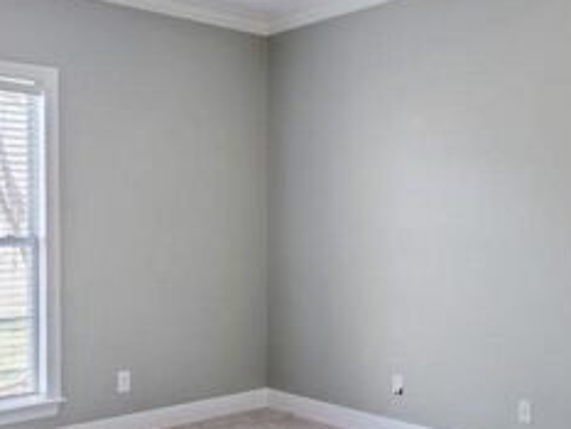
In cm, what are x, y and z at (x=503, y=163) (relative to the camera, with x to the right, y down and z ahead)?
(112, -26, 423)

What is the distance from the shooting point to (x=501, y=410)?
4.17 meters

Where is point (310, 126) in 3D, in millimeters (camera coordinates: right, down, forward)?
(152, -561, 5239)

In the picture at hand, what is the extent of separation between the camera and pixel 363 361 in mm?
4860

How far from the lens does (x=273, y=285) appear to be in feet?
17.9

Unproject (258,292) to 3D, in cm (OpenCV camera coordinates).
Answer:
(-19, 54, 545)

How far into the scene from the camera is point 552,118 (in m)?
4.03

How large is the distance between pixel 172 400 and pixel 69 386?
74 cm

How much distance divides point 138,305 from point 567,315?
7.95ft

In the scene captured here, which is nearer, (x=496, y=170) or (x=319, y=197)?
(x=496, y=170)

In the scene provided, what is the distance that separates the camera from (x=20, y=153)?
4329mm

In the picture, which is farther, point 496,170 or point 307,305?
point 307,305

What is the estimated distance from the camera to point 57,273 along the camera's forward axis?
4415mm

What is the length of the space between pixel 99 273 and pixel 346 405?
1.73m

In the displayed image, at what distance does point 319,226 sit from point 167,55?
1435 mm

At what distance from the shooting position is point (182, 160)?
5.05 metres

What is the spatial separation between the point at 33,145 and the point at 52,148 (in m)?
0.11

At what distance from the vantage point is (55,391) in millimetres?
4379

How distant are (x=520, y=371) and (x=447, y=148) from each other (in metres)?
1.26

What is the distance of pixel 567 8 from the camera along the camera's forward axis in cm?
398

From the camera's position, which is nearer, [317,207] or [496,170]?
[496,170]
